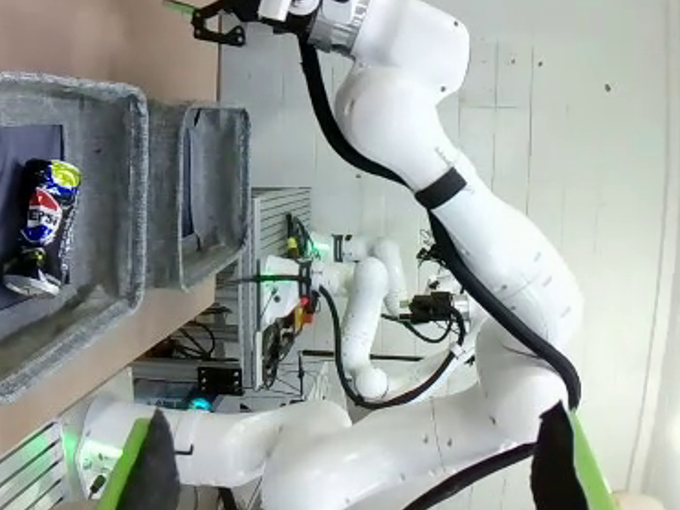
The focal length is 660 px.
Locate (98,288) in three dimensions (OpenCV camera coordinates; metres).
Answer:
(-0.246, 0.035, 0.645)

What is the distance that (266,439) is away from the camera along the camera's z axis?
928 millimetres

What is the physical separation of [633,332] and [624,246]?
1.578ft

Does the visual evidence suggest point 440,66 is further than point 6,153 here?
Yes

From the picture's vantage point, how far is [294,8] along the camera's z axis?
639 millimetres

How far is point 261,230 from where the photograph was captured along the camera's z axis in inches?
81.32

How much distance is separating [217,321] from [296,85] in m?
1.610

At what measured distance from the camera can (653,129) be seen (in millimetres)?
3247

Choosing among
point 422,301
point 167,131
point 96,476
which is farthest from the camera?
point 422,301

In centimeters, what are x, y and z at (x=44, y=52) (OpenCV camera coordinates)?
(-27.6, -19.1, 56.3)

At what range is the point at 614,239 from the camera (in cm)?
336.4

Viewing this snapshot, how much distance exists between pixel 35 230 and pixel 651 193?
339.8 centimetres

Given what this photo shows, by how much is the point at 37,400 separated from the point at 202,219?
0.463 metres

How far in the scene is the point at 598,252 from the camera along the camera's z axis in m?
3.387

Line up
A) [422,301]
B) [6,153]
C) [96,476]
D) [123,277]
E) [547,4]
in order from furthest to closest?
1. [547,4]
2. [422,301]
3. [96,476]
4. [123,277]
5. [6,153]

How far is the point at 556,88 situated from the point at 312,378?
6.381 ft

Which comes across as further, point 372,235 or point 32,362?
point 372,235

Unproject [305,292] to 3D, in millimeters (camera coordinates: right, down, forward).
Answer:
(-113, 122, 2161)

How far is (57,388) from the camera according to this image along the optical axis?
0.617 meters

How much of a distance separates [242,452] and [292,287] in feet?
3.971

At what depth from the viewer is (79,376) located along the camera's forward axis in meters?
0.667

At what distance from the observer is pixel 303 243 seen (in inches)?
94.51

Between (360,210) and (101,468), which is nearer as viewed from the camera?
(101,468)
